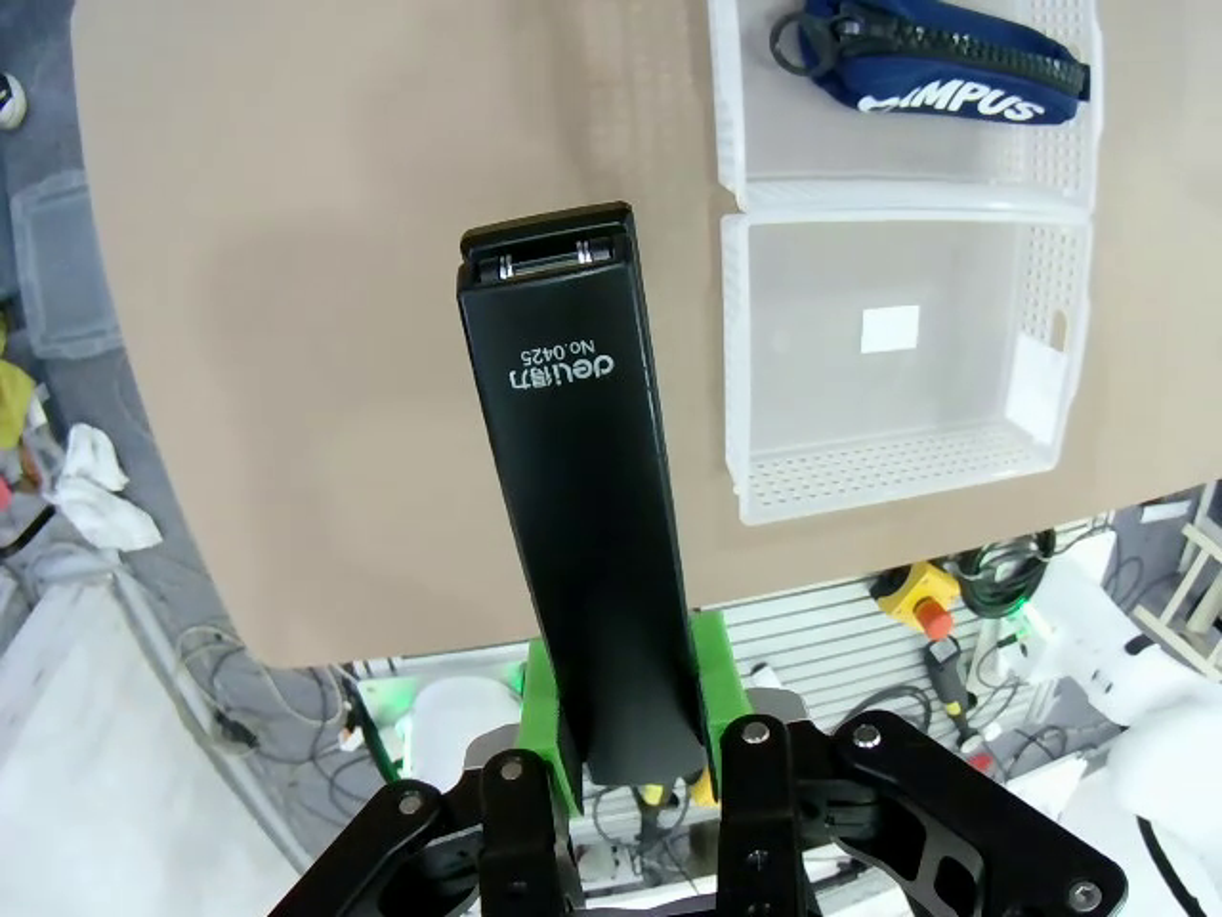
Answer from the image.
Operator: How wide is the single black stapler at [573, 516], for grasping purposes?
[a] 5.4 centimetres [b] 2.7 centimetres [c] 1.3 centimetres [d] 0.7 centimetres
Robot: b
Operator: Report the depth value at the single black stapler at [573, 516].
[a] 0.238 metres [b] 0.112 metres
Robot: b
